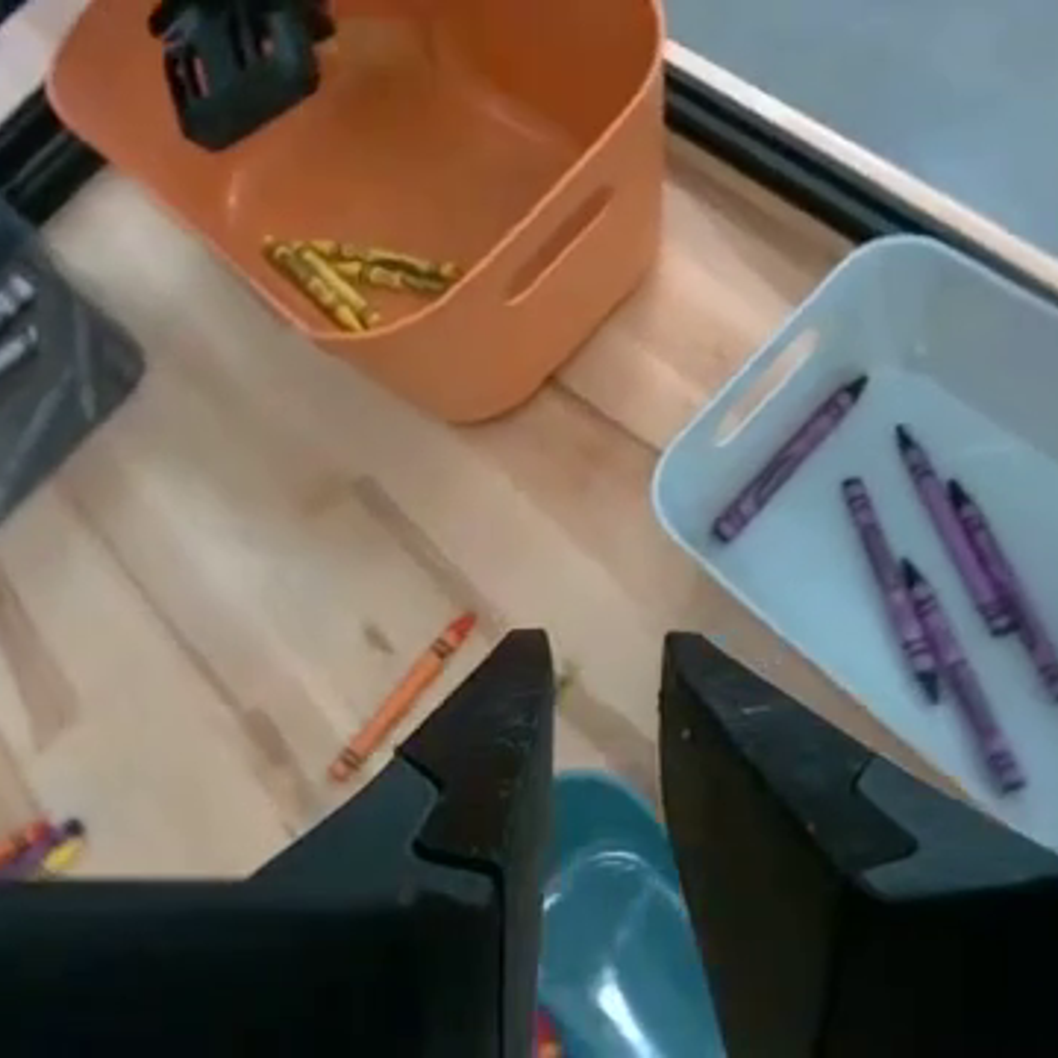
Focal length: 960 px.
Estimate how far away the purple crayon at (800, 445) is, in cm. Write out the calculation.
Physical span ~ 9.0 cm
Endpoints: (717, 538), (863, 377)
Span in the image = sqrt((863 - 717)**2 + (538 - 377)**2) = 217 px
Distance = focal length * physical span / span in the image = 960 * 9.0 / 217 = 39.8 cm
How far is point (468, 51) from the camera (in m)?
0.495
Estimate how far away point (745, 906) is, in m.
0.079
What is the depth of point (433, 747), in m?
0.076
